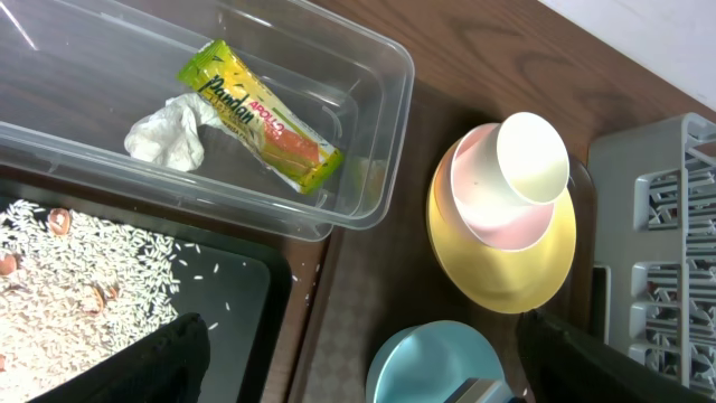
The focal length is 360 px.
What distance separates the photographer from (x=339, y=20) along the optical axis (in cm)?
24.1

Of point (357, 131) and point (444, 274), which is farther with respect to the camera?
point (444, 274)

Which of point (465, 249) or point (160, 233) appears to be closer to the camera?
point (160, 233)

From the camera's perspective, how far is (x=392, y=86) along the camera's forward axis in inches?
10.32

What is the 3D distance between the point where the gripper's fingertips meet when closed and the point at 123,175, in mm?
218

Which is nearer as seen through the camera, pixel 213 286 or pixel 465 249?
pixel 213 286

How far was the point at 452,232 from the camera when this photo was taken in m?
0.337

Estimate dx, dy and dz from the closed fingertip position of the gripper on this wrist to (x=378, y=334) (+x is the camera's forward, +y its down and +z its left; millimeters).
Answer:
(223, 82, -16)

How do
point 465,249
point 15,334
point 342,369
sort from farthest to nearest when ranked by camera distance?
point 465,249 → point 342,369 → point 15,334

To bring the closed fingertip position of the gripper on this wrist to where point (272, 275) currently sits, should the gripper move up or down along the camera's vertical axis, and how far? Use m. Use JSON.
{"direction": "down", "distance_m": 0.026}

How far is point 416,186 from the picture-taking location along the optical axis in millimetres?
357

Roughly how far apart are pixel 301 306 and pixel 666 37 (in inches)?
23.19

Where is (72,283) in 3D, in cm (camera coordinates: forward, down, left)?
(24.5, 5.6, 19.7)

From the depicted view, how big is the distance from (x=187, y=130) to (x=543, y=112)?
1.297 ft

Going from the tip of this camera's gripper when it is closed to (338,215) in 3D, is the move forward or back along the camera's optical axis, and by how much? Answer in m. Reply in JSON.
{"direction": "forward", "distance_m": 0.122}

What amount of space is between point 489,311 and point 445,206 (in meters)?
0.126

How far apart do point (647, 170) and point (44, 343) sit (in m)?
0.551

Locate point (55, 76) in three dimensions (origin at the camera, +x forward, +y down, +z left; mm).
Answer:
(264, -92, 225)

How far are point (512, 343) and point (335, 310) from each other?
0.194 metres

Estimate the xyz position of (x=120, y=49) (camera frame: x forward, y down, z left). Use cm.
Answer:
(28.1, -11.9, 18.9)

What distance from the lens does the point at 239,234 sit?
290 millimetres

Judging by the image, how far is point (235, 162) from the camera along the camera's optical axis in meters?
0.291

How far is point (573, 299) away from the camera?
1.310 ft

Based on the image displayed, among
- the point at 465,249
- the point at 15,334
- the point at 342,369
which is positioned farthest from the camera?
the point at 465,249

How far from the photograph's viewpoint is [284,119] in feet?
0.967

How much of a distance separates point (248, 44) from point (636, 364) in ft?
0.999

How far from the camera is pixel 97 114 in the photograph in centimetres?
26.9
